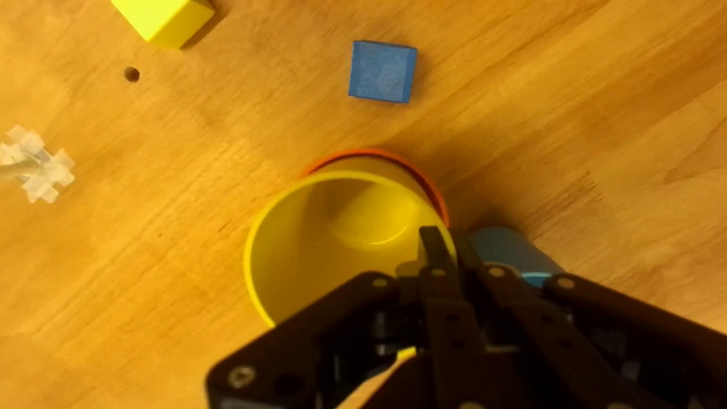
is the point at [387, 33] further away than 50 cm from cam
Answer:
no
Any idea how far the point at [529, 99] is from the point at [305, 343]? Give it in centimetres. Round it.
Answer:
21 cm
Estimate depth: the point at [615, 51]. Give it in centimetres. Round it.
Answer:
24 cm
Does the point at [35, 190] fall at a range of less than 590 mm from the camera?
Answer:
yes
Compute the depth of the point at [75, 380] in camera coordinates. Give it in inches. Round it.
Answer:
14 in
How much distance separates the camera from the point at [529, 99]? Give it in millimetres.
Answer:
249 mm
